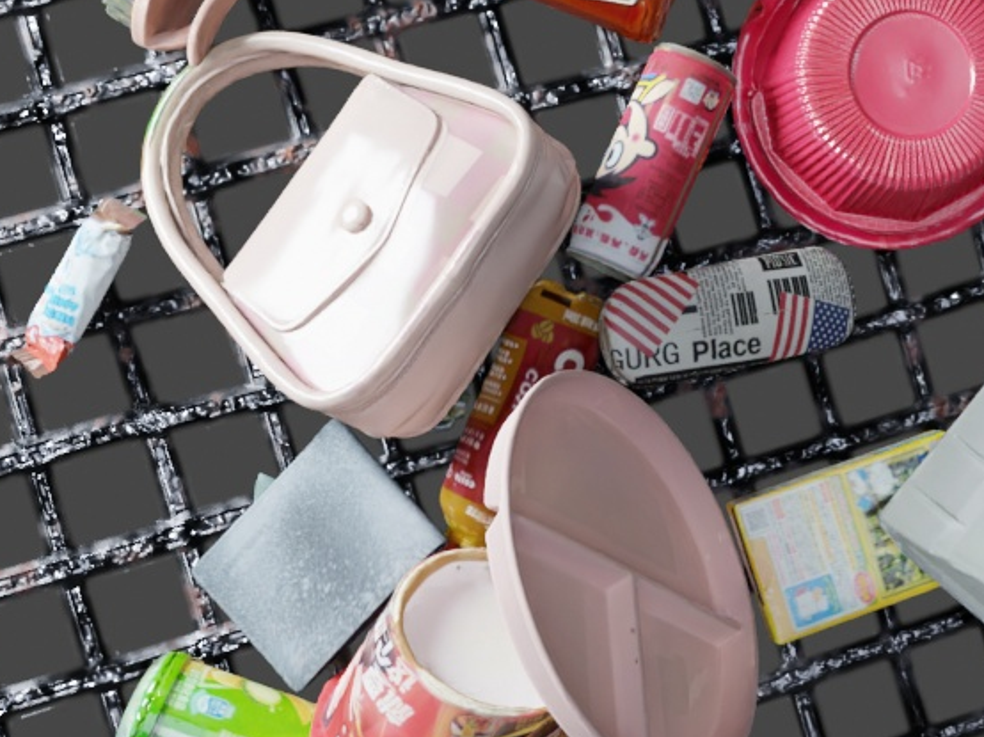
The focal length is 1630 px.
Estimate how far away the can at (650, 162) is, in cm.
94.1
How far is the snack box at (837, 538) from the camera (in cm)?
96.4
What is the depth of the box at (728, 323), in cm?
94.1
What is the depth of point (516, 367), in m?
0.89
